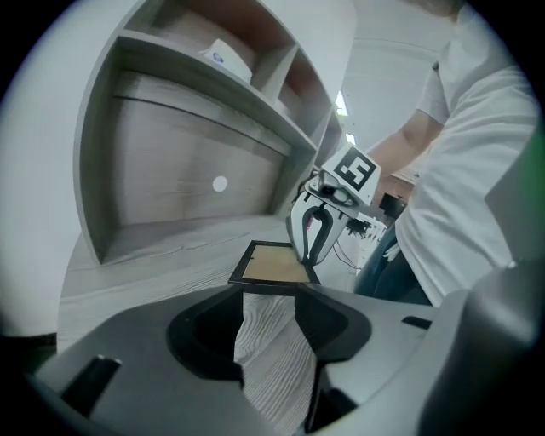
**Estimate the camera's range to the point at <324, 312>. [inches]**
It's about 2.7 inches away.

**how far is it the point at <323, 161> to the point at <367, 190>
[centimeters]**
About 62.4 centimeters, straight-line.

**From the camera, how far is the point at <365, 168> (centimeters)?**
Estimated at 15.8 centimeters.

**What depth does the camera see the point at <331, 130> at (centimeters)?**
I'd estimate 61.2 centimeters.

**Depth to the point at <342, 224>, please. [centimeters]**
Around 19.8 centimeters.

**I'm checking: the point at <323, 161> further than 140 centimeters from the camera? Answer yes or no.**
no

